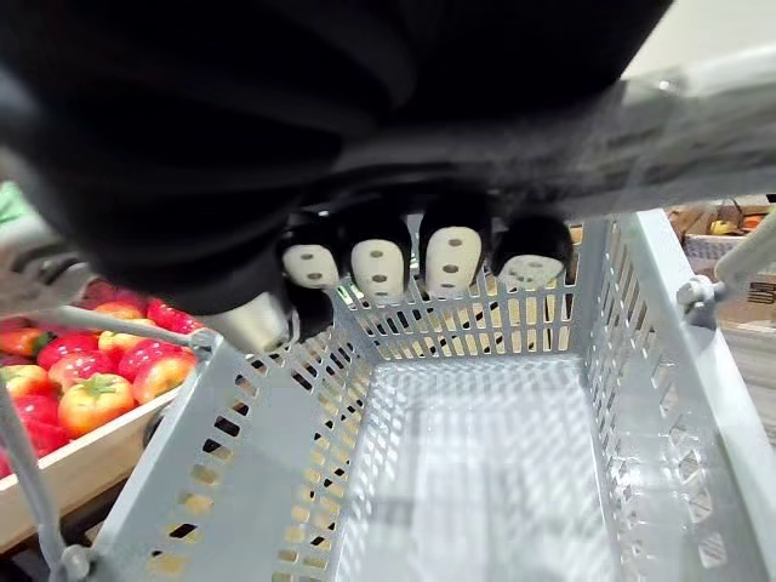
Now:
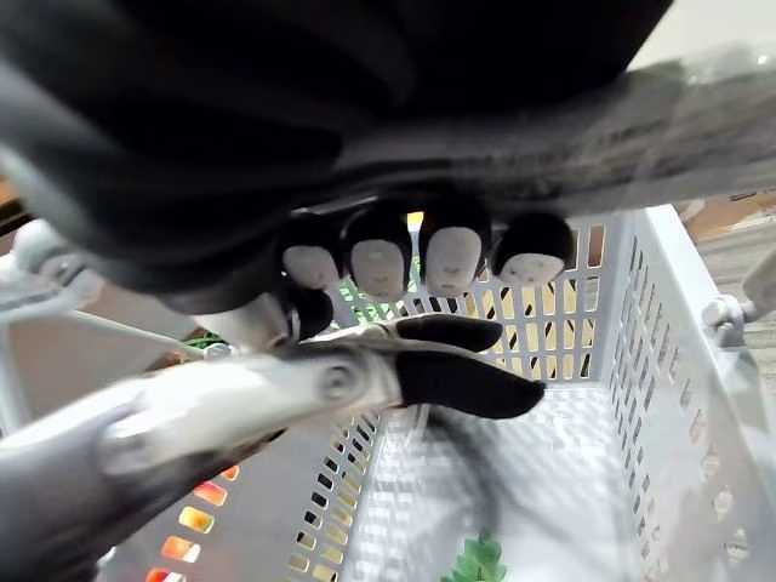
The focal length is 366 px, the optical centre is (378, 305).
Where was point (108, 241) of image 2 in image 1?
on the gripper
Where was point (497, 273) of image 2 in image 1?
on the gripper
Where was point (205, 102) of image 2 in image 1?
on the gripper
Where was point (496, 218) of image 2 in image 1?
on the gripper
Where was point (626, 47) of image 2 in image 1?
on the gripper
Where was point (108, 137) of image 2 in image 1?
on the gripper
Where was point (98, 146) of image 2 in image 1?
on the gripper
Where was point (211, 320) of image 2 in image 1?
on the gripper
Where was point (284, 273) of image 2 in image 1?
on the gripper
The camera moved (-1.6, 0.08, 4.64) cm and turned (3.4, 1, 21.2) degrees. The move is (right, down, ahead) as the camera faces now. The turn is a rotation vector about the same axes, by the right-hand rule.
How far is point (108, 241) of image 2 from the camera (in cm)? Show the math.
Match in image 1: it moves with the camera, so can't triangulate
Depth ≈ 6.0 cm
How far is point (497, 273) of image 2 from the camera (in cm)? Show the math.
Match in image 1: it moves with the camera, so can't triangulate
Depth ≈ 9.1 cm
